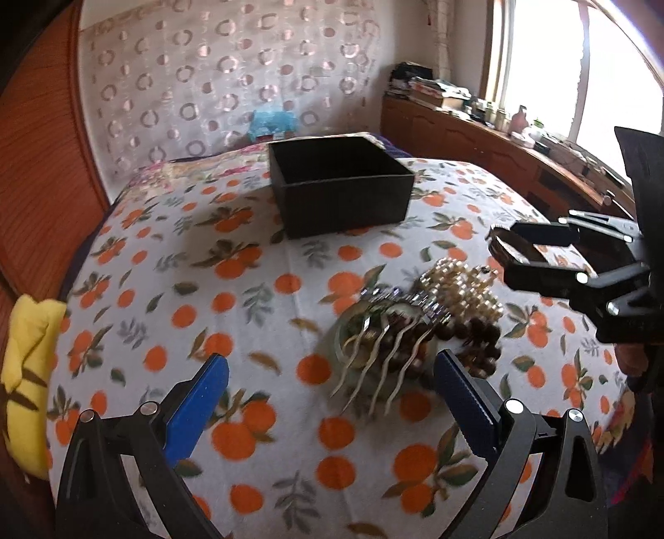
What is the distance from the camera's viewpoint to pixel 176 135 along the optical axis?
1.461 m

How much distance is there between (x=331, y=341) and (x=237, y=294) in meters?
0.083

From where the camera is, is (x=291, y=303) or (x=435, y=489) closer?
(x=435, y=489)

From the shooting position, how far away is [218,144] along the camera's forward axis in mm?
1671

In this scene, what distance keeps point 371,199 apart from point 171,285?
198 mm

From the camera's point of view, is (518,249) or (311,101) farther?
(311,101)

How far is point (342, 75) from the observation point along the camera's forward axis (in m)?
1.554

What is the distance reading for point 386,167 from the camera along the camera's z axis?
26.4cm

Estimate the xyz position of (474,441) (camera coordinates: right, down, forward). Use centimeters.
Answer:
(4.9, 5.4, 6.4)

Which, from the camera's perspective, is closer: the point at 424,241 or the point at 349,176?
the point at 424,241

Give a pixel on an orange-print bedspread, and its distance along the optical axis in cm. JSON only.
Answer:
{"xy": [257, 315], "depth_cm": 17.9}

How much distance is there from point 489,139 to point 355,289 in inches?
59.10

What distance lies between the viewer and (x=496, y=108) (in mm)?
1171

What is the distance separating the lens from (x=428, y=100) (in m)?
1.404

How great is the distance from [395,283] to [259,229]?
14.2cm

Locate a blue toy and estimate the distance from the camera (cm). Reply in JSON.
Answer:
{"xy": [272, 120], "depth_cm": 166.4}

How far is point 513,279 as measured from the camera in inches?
4.61

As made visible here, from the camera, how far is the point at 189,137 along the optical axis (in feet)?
4.997

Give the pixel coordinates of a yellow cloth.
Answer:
(25, 373)

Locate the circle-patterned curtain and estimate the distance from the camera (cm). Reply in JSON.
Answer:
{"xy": [228, 75], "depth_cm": 129.8}

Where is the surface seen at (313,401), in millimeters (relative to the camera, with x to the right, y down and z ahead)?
(-11, 70, 139)
